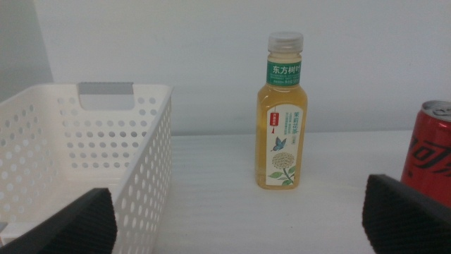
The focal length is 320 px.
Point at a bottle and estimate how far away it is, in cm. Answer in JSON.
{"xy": [282, 95], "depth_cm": 37.0}
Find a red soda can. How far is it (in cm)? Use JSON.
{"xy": [426, 173], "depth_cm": 31.4}
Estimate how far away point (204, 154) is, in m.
0.524
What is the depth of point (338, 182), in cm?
44.5
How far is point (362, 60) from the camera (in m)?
0.571
